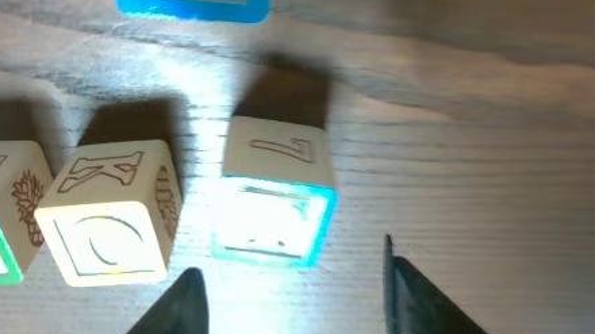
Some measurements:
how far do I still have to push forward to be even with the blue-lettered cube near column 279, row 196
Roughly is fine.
2 centimeters
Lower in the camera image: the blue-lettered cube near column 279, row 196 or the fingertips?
the fingertips
